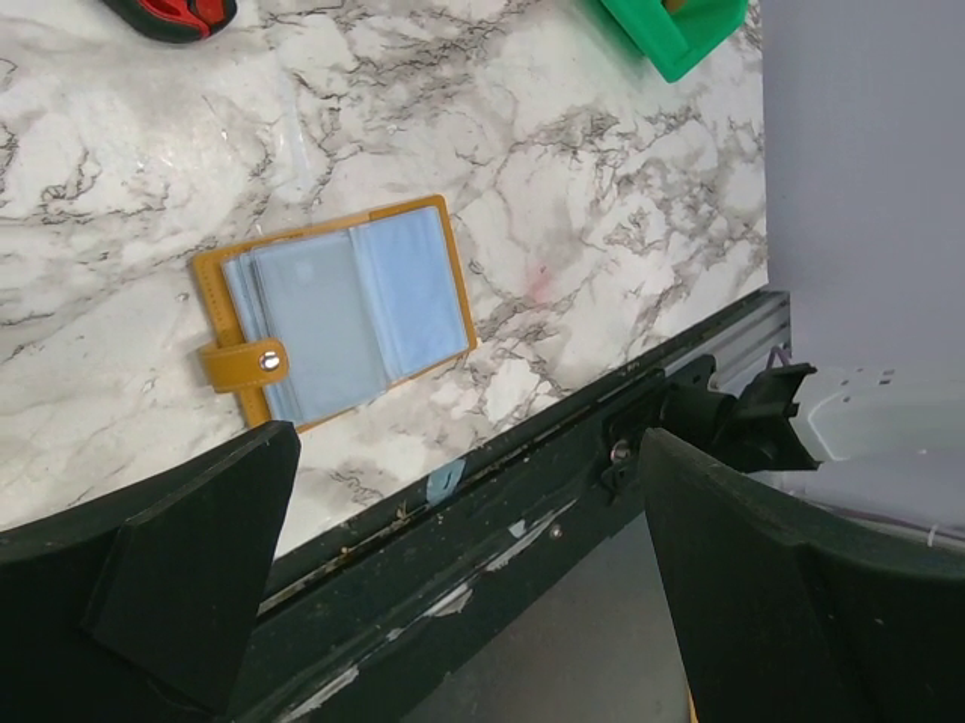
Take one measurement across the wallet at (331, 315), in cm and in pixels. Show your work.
Actual size ≈ 10.0 cm
Edges: (310, 227), (354, 405)
Size in the image = √((354 - 310)² + (405 - 227)²) = 183 px
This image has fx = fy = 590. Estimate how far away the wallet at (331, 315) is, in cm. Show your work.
Depth = focal length × actual size / size in the image = 590 × 10.0 / 183 = 32.2 cm
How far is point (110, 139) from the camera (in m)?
0.250
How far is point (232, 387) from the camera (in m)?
0.278
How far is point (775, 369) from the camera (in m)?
0.520
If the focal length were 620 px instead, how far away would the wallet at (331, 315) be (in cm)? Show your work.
Depth = focal length × actual size / size in the image = 620 × 10.0 / 183 = 33.9 cm
